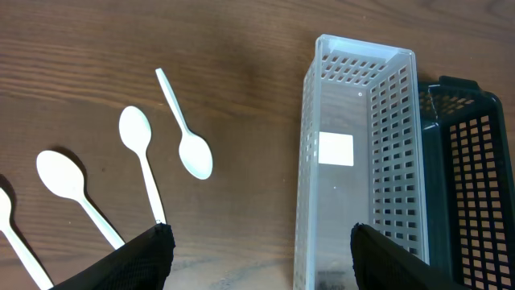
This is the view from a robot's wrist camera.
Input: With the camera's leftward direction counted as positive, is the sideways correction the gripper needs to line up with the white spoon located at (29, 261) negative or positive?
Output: positive
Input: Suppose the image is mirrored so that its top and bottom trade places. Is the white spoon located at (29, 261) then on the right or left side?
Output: left
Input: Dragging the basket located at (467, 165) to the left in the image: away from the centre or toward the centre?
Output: toward the centre
